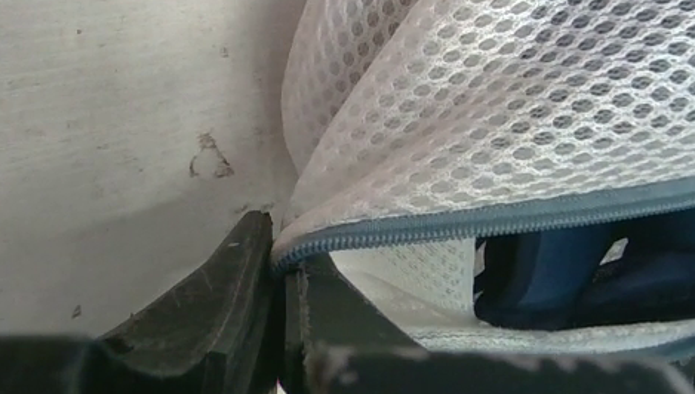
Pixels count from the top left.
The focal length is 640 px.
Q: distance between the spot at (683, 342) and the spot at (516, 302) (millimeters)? 42
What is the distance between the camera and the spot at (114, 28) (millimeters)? 139
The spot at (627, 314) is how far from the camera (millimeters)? 167
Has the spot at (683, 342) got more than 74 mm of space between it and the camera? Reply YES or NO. YES
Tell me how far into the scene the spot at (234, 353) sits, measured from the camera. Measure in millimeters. 74
